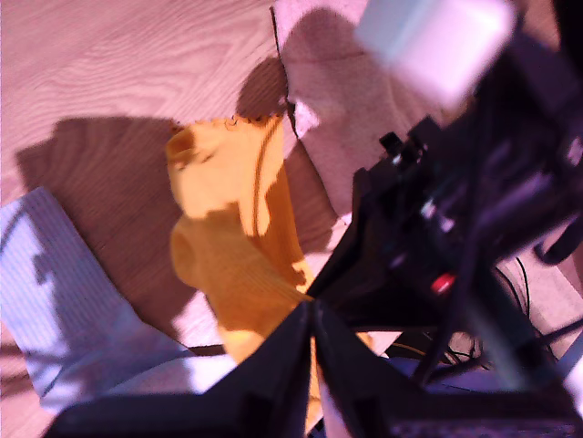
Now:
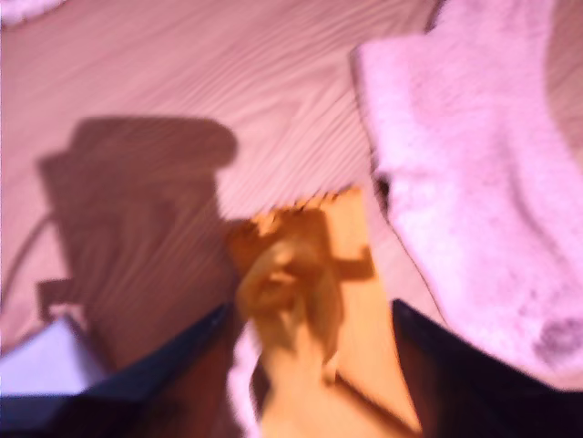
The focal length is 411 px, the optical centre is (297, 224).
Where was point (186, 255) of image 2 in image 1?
[138, 152]
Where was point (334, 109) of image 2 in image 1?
[257, 51]
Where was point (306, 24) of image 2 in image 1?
out of view
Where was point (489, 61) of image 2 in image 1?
hidden
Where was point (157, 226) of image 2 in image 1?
[115, 129]
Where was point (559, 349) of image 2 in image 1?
hidden
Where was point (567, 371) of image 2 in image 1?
hidden
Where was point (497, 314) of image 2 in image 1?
hidden
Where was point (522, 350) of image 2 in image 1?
hidden
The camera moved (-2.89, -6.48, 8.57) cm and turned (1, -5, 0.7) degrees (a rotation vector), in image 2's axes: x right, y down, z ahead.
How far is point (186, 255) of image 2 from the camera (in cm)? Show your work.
In image 1: (138, 152)
Lens distortion: small
With the camera's turn undone = (138, 152) rotated by (-1, 5, -0.7) degrees = (178, 163)
Parallax in y = 163 - 255 = -92 px
Pixels from centre = 163 - 224 = -61 px
Depth = (focal length · move down - pixels from centre · move ahead) / parallax = (411 · (-6.48) - (-61) · 8.57) / (-92) = (-2663.28 - (-522.77)) / (-92) = -2140.51 / (-92) = 23.3 cm
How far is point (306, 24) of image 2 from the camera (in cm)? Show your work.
In image 1: out of view, so can't triangulate
Depth by eye ≈ 27.6 cm
